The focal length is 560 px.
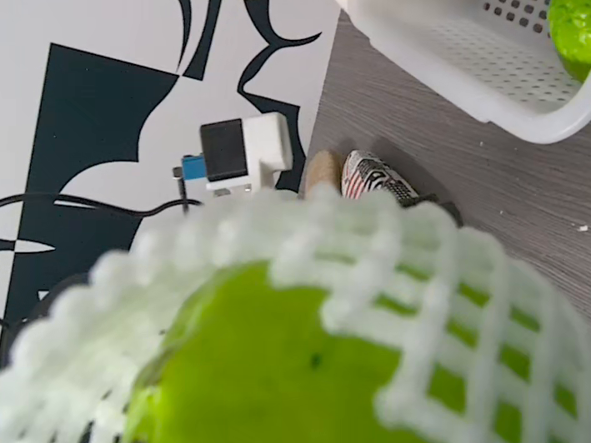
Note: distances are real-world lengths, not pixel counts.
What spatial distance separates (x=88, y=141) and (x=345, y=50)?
1.004ft

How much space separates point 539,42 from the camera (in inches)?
14.81

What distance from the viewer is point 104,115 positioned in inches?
26.51

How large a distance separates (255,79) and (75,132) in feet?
0.692

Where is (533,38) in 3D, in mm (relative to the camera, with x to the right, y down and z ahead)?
(175, -126, 381)

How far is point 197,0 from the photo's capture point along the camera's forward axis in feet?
2.168

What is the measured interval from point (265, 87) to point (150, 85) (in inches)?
5.40

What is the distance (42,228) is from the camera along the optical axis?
0.696m

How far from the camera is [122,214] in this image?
723 mm

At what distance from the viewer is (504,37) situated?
0.397 metres

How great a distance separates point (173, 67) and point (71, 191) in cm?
17.5

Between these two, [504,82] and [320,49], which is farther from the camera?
[320,49]

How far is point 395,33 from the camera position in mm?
375

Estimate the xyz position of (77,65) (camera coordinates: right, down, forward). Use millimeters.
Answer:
(-229, -161, 644)

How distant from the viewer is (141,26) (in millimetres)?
651

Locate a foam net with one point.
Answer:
(490, 313)
